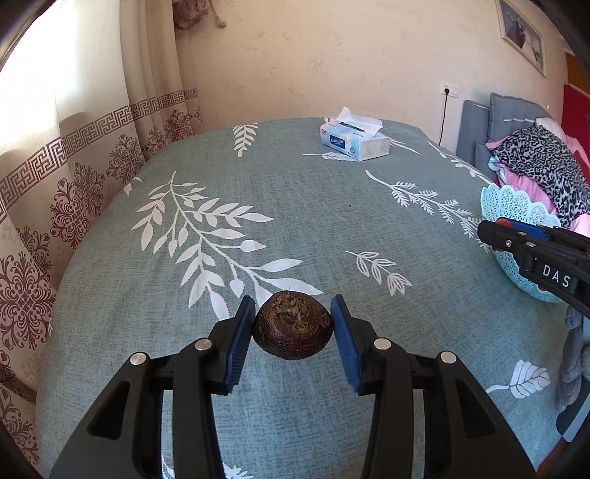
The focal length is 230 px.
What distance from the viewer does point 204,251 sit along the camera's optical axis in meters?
0.247

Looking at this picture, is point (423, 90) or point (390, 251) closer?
point (390, 251)

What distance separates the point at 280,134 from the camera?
1.613 feet

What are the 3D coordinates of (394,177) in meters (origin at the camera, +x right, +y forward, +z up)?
(0.175, 0.351, 0.114)

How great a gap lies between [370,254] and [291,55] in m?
1.135

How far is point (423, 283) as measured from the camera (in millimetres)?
199

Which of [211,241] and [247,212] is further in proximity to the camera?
[247,212]

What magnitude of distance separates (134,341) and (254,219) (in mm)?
200

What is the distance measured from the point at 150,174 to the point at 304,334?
47.4cm

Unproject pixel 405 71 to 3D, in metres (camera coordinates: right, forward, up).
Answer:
(0.656, 0.913, 1.000)

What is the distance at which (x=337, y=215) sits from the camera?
0.283m

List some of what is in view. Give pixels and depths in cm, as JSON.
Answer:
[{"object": "leaf-print bedspread", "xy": [295, 206], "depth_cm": 30.2}]

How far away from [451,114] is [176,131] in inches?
64.90

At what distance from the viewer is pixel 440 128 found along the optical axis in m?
1.157

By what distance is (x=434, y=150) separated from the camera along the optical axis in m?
0.451

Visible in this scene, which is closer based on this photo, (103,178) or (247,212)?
(247,212)

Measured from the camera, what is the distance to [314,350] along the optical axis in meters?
0.102

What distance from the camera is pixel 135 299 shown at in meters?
0.194
